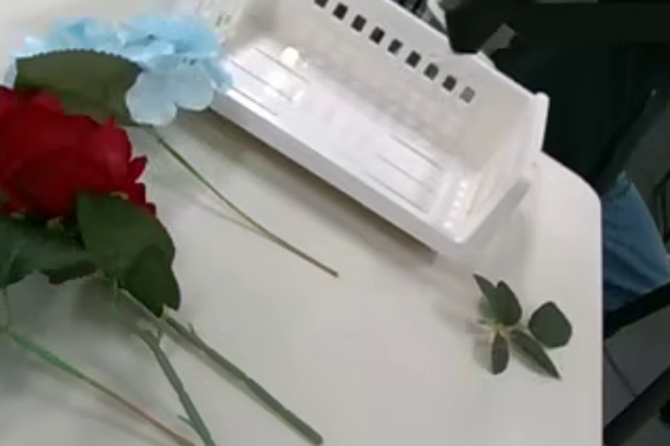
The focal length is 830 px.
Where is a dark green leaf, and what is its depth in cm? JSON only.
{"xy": [548, 325], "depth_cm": 78.9}
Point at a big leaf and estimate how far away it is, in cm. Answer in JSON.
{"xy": [135, 251], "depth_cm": 48.5}
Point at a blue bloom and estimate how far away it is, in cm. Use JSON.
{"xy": [173, 64], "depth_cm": 60.5}
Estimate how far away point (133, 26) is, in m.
0.618
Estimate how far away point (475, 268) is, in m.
0.819
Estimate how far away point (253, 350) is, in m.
0.567
